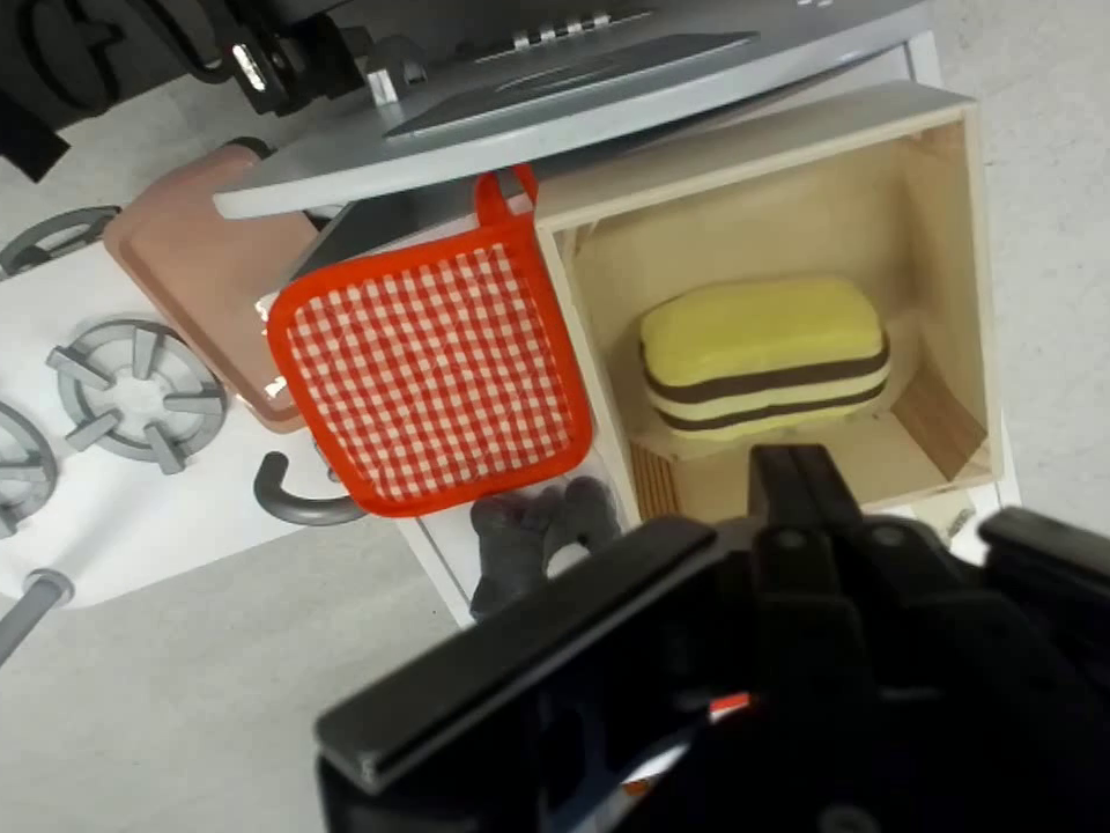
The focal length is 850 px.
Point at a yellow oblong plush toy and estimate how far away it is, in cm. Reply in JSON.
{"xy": [763, 329], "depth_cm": 29.4}
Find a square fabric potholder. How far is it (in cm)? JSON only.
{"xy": [429, 371], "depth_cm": 32.6}
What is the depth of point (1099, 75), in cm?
108.3
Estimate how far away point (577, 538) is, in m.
0.334
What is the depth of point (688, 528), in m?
0.131
